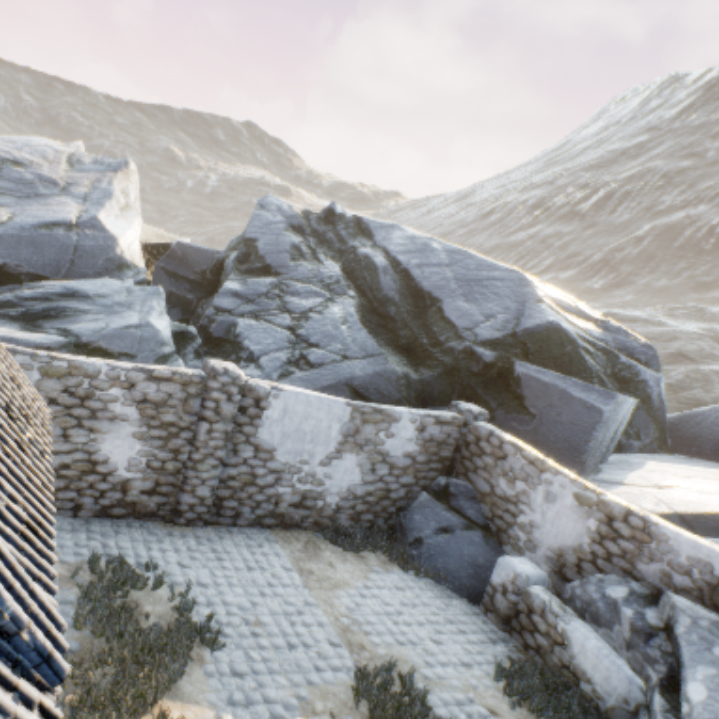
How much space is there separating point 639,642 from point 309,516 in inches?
239

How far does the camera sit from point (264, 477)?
11931 millimetres

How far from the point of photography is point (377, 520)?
44.8 feet

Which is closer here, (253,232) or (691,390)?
(253,232)

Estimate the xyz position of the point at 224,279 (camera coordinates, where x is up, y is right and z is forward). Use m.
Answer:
(2.75, -4.72, 20.38)

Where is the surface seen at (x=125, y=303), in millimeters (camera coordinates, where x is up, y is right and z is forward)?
(1490, -6313, 15401)

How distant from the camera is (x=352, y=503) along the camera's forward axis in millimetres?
13176

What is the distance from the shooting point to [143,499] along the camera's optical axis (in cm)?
1083

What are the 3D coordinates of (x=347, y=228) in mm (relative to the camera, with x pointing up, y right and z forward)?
(4624, -564, 21683)

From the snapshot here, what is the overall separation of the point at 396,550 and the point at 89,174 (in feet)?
58.5

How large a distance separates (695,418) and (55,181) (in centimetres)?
2228

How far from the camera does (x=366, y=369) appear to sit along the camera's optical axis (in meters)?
15.3

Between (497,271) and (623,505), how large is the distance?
985 centimetres

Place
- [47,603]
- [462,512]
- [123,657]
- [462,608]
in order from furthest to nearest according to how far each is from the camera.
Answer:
1. [462,512]
2. [462,608]
3. [123,657]
4. [47,603]

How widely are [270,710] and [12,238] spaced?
14.8m

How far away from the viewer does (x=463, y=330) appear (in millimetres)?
17050

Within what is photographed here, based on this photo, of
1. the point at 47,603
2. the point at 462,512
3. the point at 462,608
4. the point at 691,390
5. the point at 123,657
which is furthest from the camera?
the point at 691,390

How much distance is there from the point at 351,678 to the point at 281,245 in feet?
47.3

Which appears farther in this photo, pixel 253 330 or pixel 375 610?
pixel 253 330

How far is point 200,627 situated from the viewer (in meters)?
8.39

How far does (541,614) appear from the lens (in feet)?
36.1

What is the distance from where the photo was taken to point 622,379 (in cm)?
1901
